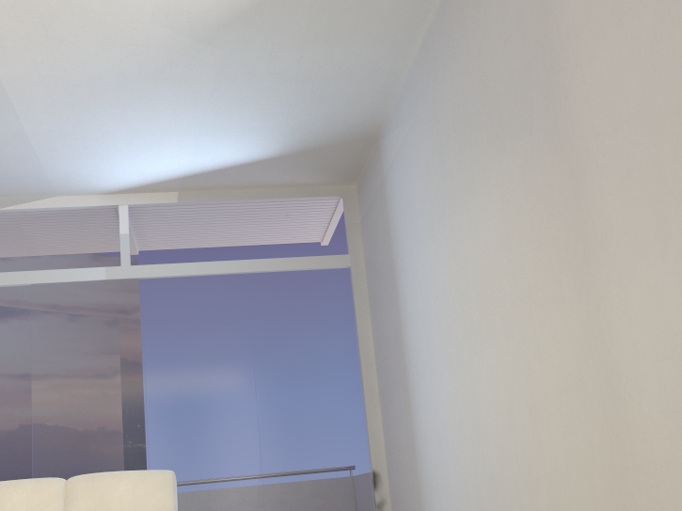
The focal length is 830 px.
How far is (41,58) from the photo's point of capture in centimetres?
559

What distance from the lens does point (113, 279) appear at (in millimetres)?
7772

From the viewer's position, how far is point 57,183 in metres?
7.61

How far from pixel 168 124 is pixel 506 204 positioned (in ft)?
10.8

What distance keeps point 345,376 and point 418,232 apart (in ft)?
7.20

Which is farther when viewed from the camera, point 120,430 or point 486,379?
point 120,430

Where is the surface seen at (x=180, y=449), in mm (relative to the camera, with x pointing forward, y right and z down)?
(7416, -1447, 1743)

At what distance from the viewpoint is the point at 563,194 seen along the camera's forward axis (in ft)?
12.3

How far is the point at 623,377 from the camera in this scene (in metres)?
3.28

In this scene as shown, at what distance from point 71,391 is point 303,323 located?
7.24 feet

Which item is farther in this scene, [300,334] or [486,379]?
[300,334]

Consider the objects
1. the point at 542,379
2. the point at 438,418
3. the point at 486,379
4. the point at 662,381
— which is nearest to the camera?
the point at 662,381

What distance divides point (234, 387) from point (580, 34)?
505 centimetres

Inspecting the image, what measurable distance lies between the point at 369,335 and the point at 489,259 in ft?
11.1

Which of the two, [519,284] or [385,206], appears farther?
[385,206]

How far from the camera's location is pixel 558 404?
388cm

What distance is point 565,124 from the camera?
12.1ft

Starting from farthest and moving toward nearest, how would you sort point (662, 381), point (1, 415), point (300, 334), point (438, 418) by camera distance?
1. point (1, 415)
2. point (300, 334)
3. point (438, 418)
4. point (662, 381)

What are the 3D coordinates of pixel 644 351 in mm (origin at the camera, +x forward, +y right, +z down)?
(3111, 1133, 358)

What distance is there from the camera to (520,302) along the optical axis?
428cm

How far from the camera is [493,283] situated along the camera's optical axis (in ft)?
15.3

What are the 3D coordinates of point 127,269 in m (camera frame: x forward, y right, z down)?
(7.79, -2.00, 0.13)

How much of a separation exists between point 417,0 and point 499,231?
1.75 m
